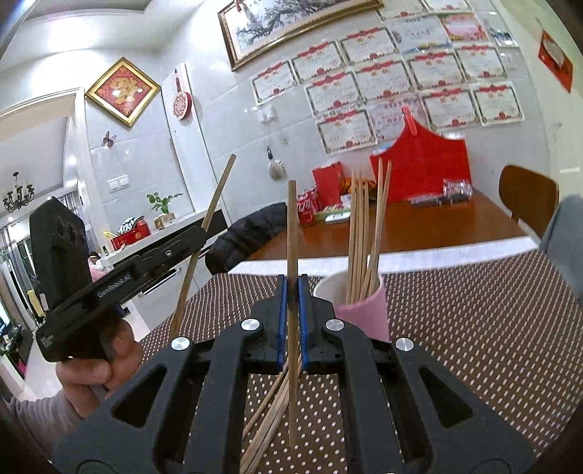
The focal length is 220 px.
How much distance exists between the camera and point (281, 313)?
3.50 inches

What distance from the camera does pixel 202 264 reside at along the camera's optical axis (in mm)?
1368

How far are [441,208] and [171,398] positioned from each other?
794mm

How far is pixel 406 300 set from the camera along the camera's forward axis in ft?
1.05

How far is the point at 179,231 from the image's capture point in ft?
4.12

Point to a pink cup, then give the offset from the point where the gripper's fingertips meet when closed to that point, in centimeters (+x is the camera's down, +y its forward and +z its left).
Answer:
(364,310), offset (4.9, 7.7, -7.2)

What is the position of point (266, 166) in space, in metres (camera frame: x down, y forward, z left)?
(-0.350, 1.307, 0.152)

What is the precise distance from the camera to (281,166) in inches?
49.59

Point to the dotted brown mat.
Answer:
(474, 328)

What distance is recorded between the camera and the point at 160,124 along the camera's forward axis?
1.48m

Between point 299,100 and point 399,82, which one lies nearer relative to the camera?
point 399,82

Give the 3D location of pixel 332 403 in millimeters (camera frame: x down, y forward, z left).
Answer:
(204, 195, -46)

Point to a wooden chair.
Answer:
(528, 197)

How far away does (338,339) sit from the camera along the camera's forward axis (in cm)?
7.2

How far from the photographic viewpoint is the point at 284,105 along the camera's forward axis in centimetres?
111.2

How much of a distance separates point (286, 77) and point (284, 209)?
727 mm

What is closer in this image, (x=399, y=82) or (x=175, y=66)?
(x=399, y=82)

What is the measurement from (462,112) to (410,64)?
32.4 centimetres

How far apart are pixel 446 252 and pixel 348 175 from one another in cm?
77.9

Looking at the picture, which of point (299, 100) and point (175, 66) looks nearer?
point (299, 100)
